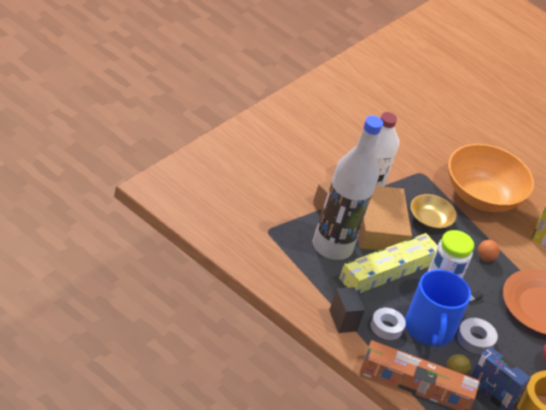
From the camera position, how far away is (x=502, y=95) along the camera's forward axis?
11.786ft

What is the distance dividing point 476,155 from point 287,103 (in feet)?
1.26

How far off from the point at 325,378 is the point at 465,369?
125.5cm

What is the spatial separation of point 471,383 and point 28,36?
7.680ft

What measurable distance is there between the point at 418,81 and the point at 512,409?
86.9cm

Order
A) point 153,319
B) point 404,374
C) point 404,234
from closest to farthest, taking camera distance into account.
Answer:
point 404,374
point 404,234
point 153,319

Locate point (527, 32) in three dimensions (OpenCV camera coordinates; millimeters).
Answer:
(555, -375, 3775)

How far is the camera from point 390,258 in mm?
3104

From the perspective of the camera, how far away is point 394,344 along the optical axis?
300.6 centimetres

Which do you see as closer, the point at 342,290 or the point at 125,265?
the point at 342,290

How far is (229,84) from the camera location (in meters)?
4.91

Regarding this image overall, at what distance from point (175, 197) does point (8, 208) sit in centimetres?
130.7

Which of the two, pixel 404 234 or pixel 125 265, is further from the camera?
pixel 125 265

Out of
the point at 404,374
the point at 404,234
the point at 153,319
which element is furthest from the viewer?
the point at 153,319

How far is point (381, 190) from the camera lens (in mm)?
3222

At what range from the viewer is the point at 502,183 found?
3369 millimetres

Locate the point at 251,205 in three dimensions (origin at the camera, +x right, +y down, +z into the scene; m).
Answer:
(-0.040, 0.001, 3.185)

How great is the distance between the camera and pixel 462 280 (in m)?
3.02

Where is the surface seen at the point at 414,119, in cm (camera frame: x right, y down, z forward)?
(28.3, -17.2, 347.2)

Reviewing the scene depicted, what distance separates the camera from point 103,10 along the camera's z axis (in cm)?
503.7

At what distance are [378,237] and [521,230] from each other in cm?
32.0

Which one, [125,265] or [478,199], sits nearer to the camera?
[478,199]

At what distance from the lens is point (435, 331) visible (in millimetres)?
2999
